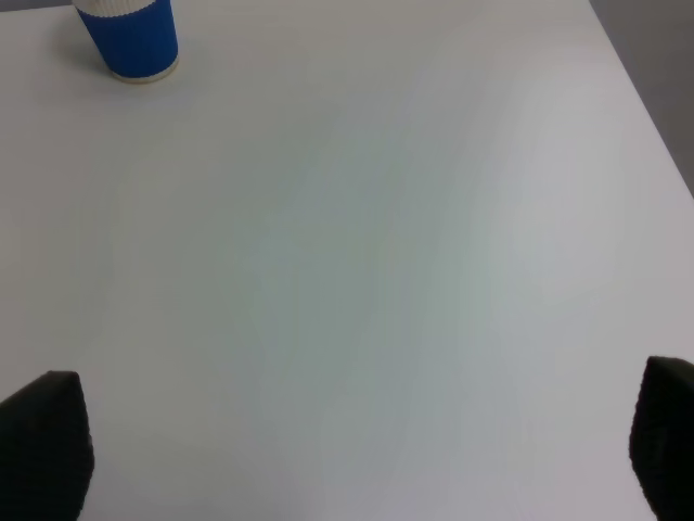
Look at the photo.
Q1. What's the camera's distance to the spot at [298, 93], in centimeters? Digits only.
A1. 49.8

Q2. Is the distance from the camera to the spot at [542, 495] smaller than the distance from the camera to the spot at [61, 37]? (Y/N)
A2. Y.

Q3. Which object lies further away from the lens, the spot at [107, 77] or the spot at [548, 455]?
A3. spot at [107, 77]

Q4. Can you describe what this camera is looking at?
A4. The camera looks down at a smooth, pale tabletop that is mostly empty. A blue and white cup is partly visible at the top left, and a black gripper finger pokes in from each side. Patches of grey show beyond the table's edges.

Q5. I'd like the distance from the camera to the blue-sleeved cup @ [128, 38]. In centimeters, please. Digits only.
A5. 47.1

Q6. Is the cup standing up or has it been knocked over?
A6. The cup is standing upright.

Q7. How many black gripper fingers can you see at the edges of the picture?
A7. Two

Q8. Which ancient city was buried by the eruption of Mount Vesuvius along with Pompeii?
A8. Herculaneum

